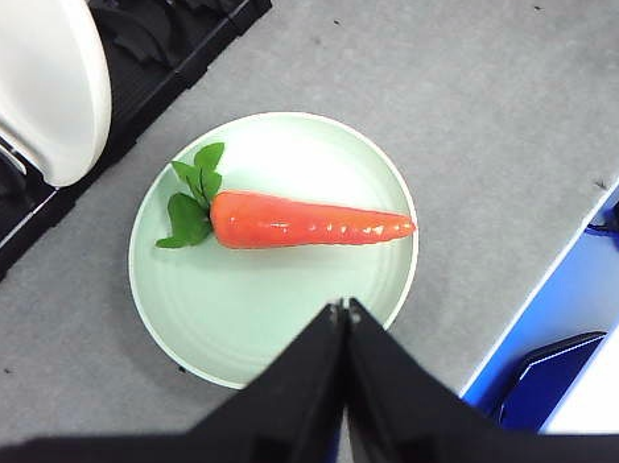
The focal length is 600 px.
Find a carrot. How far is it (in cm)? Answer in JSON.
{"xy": [247, 219], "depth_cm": 39.8}
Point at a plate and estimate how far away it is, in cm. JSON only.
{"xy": [223, 309], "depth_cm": 42.1}
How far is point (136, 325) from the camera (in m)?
0.426
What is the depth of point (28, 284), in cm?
44.6
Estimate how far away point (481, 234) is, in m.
0.426
